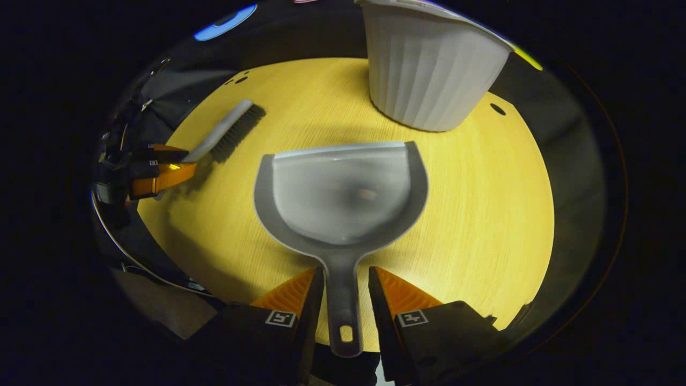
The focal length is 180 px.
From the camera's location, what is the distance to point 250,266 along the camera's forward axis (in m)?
0.185

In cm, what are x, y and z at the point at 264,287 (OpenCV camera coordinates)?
(-10.2, 13.2, 17.5)

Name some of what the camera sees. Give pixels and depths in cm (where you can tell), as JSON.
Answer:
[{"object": "dustpan", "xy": [343, 198], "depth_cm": 20.2}, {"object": "ribbed white garbage bin", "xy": [423, 75]}]

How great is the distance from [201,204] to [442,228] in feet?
1.246

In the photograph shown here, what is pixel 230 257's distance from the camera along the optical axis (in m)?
0.192

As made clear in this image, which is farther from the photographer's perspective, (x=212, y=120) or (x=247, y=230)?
(x=212, y=120)

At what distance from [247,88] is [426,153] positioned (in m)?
0.525

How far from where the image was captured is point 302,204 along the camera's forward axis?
0.205 m

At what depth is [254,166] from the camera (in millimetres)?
237

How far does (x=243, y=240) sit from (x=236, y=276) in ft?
0.210

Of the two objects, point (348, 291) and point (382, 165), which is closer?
point (348, 291)

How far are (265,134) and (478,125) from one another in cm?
40.6

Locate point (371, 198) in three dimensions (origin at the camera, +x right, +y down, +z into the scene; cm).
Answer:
(3.2, 0.1, 19.9)

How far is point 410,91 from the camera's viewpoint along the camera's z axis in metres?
0.170

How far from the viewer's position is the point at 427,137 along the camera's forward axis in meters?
0.228

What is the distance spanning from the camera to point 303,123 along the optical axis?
259mm

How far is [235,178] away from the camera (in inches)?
9.23
